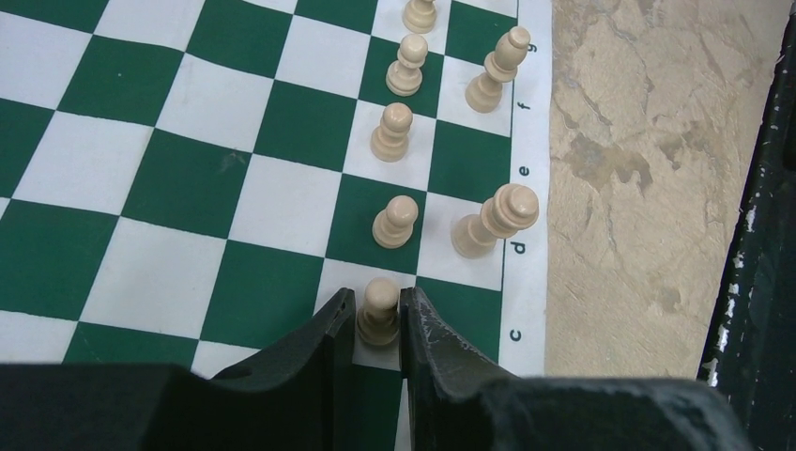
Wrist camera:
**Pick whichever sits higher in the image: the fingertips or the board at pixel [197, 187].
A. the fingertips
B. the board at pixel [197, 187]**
B. the board at pixel [197, 187]

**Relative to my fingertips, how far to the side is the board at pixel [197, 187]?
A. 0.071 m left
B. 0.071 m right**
A. 0.071 m left

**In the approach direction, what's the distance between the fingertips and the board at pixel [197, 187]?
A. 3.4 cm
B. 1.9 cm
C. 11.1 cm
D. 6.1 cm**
A. 3.4 cm

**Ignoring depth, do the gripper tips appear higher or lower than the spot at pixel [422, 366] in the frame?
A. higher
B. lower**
A. higher

